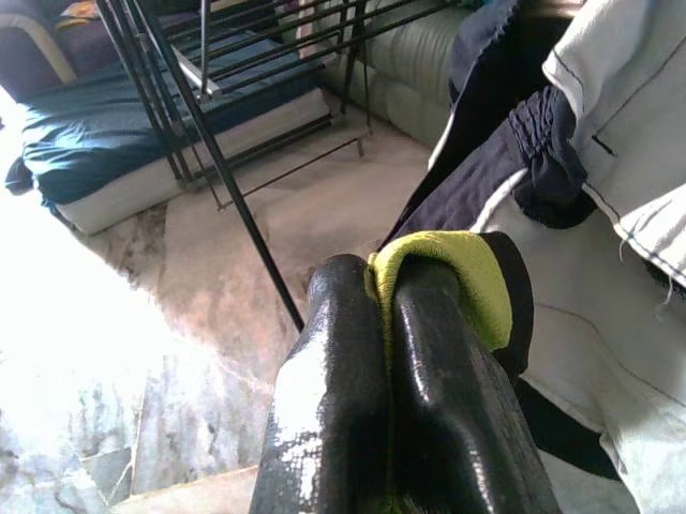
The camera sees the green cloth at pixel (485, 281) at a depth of 9.2 cm.
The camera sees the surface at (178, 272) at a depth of 103.1 cm.
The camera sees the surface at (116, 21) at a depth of 77.2 cm.
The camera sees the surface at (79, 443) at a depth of 78.7 cm.
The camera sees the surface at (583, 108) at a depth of 14.5 cm.
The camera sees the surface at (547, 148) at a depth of 16.0 cm.
